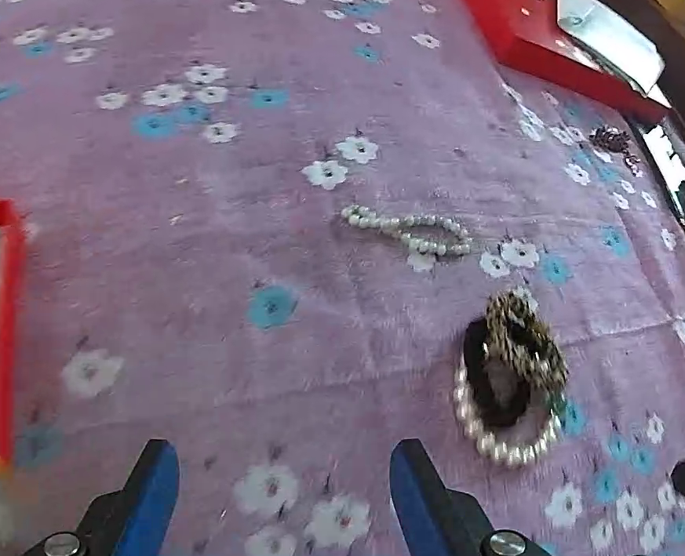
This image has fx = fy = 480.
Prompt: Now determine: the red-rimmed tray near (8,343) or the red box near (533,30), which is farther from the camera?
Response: The red box is the farther one.

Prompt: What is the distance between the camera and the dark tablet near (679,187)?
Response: It's about 40.7 centimetres away.

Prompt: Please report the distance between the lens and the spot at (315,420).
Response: 20.7 centimetres from the camera.

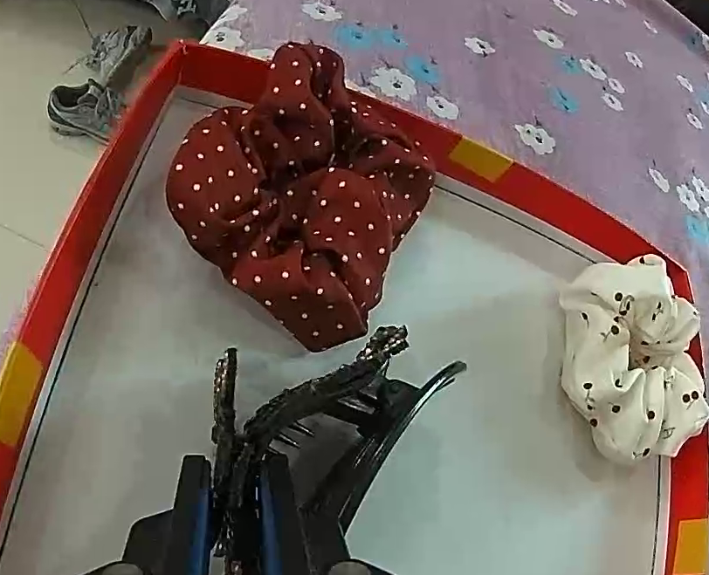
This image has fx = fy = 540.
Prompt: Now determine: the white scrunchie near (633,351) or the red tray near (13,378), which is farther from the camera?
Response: The white scrunchie is the farther one.

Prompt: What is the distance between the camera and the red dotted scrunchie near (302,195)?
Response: It's about 16.5 centimetres away.

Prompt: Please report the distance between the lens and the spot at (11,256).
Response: 88.0 centimetres from the camera.

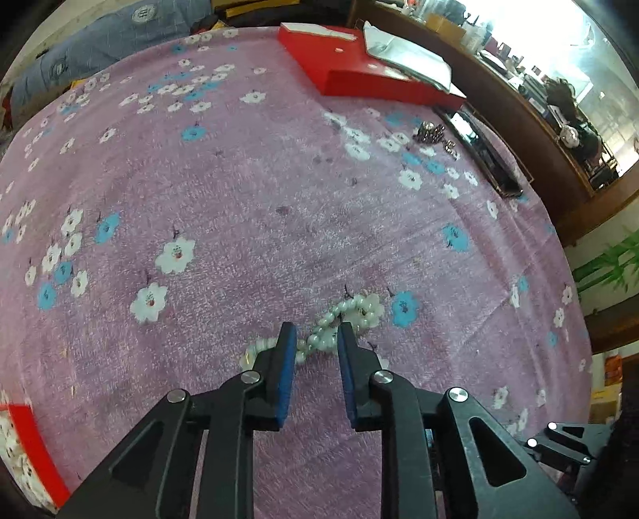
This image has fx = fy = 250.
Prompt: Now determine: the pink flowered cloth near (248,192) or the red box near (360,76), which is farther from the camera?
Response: The red box is the farther one.

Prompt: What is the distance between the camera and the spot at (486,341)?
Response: It's about 15.5 centimetres away.

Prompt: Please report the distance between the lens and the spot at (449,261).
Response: 17.2 centimetres from the camera.

